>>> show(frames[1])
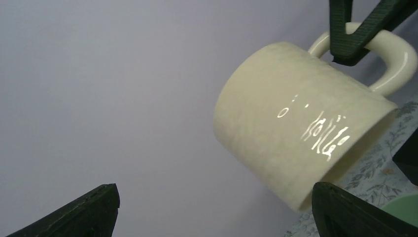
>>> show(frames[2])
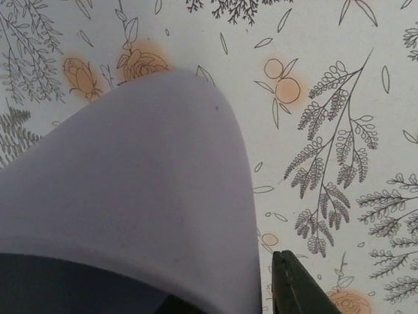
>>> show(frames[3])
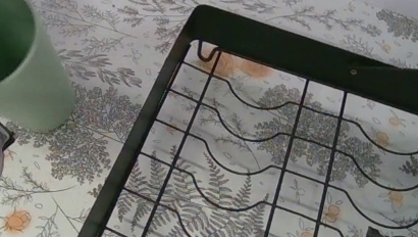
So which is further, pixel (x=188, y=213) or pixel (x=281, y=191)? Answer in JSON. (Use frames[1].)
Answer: {"answer": "pixel (x=188, y=213)"}
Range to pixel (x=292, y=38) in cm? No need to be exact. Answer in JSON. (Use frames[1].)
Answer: {"answer_cm": 48}
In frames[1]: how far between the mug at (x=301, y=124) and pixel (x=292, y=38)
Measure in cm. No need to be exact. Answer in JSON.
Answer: {"answer_cm": 43}
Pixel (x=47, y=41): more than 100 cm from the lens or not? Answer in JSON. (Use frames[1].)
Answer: {"answer": false}
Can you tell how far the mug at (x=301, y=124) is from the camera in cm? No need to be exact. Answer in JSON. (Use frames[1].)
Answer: {"answer_cm": 13}
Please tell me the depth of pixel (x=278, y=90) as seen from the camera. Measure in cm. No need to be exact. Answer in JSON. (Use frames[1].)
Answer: {"answer_cm": 14}
